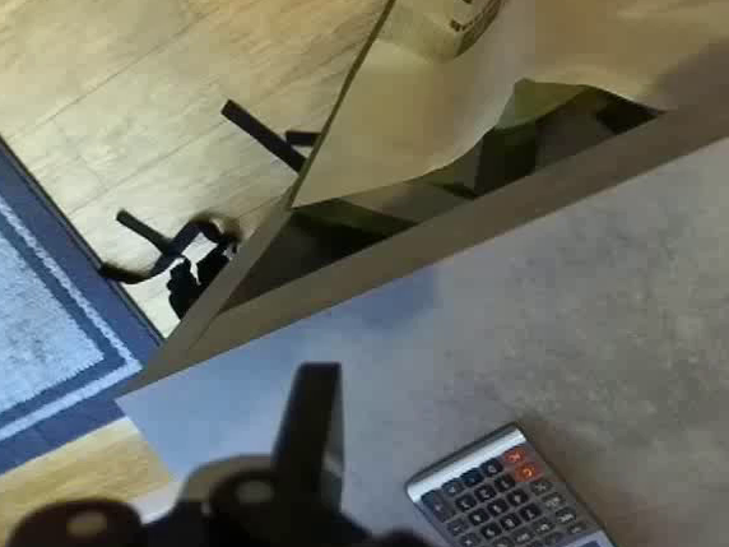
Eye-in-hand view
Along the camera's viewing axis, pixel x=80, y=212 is 1.64 m out.
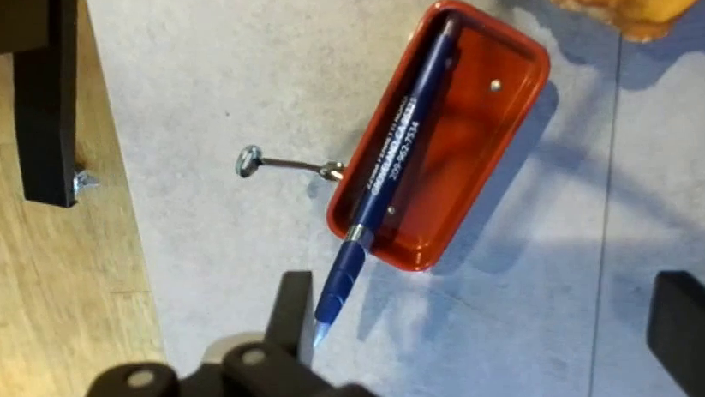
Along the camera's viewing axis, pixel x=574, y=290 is 0.31 m out.
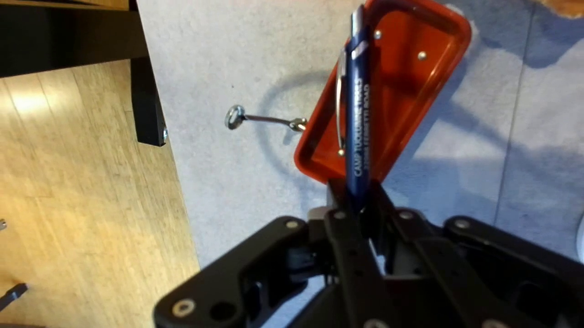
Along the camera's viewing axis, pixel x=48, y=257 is 1.46 m out.
